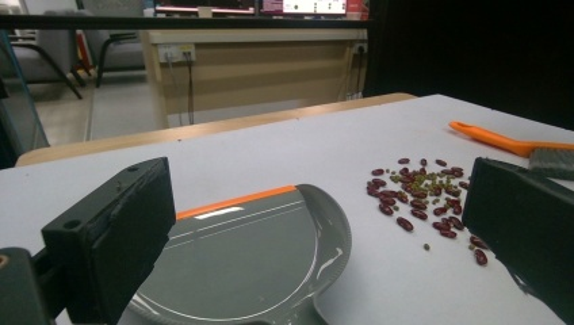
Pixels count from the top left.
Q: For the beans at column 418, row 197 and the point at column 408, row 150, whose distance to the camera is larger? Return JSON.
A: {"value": "point at column 408, row 150"}
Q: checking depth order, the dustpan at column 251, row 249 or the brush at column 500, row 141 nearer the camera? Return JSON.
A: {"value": "dustpan"}
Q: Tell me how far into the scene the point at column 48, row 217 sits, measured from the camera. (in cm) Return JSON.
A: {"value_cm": 25.9}
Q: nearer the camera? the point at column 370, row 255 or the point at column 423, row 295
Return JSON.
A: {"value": "point at column 423, row 295"}
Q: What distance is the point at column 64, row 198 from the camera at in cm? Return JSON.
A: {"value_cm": 28.4}
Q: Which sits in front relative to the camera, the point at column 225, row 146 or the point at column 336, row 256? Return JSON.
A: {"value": "point at column 336, row 256"}
